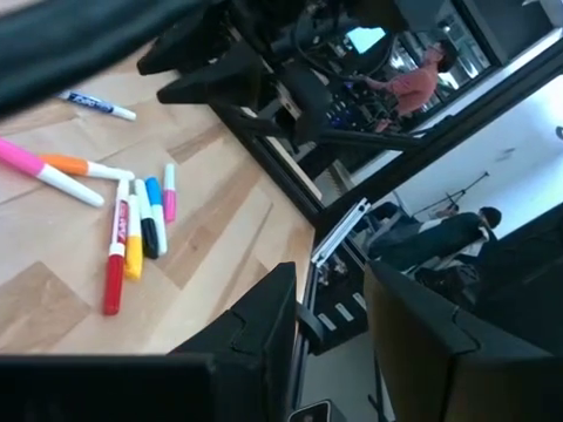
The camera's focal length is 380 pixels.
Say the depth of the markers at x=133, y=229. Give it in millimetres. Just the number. 319
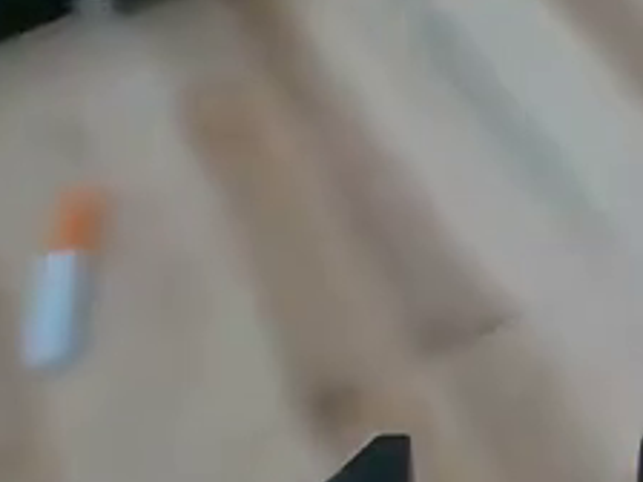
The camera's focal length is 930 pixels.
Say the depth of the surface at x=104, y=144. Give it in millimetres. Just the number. 443
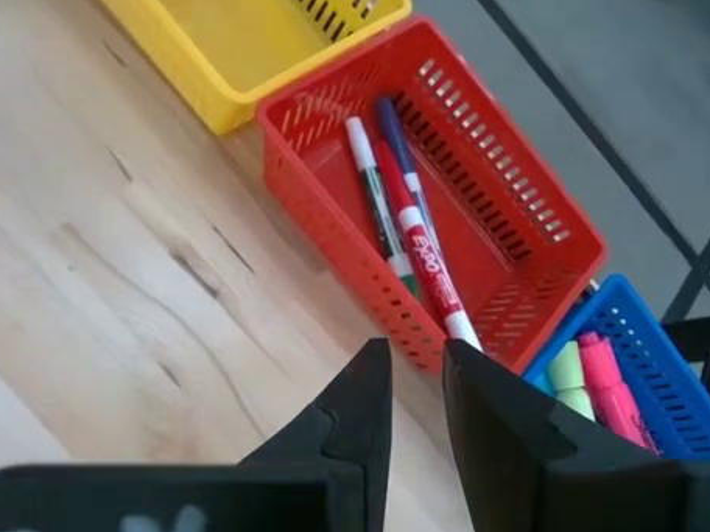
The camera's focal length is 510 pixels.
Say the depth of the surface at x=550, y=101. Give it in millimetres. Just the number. 1700
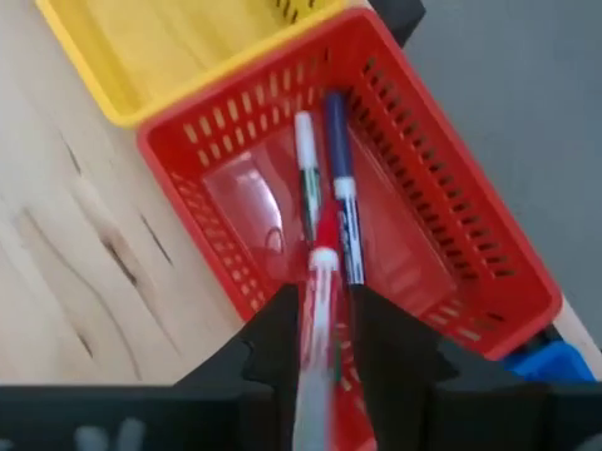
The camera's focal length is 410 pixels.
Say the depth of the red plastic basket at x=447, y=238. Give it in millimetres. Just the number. 214
